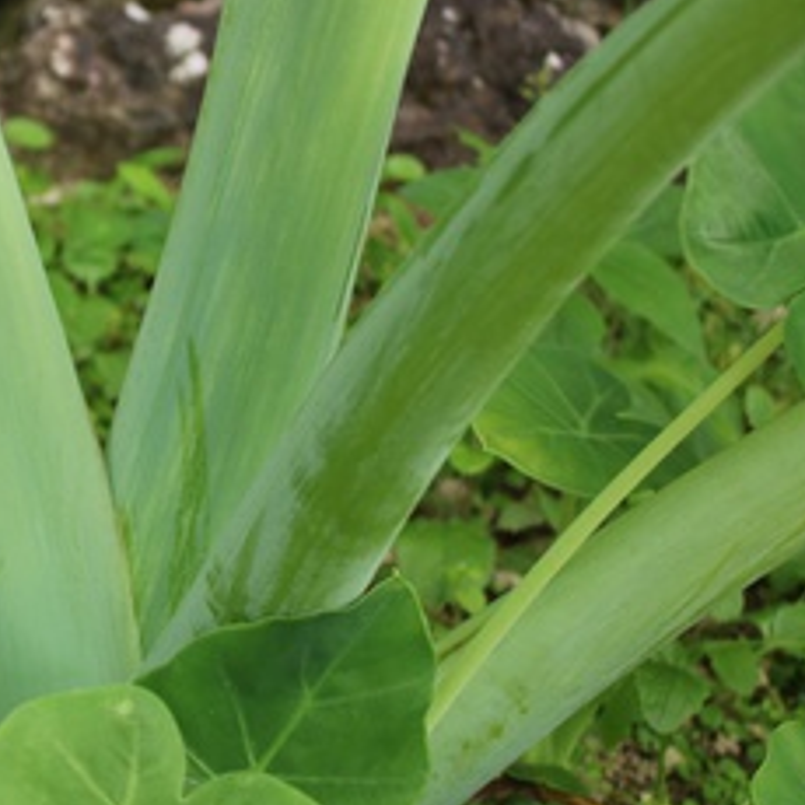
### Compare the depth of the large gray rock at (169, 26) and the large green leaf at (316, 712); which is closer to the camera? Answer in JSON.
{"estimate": "large green leaf"}

